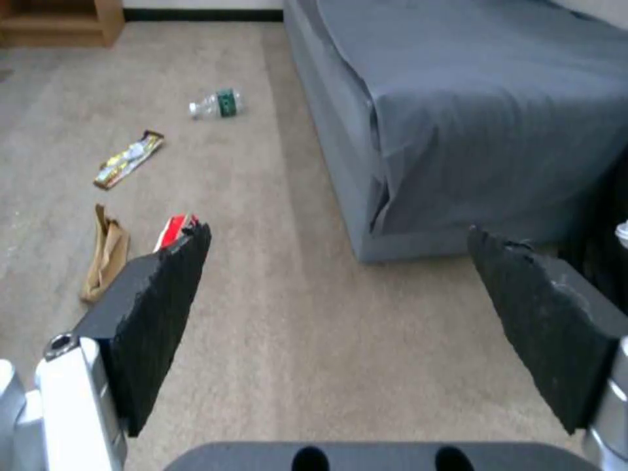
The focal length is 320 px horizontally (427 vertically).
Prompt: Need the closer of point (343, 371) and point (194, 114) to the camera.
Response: point (343, 371)

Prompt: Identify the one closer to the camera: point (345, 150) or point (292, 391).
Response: point (292, 391)

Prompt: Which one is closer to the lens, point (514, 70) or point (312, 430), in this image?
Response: Point (312, 430) is closest.

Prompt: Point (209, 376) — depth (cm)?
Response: Its depth is about 51.9 centimeters.

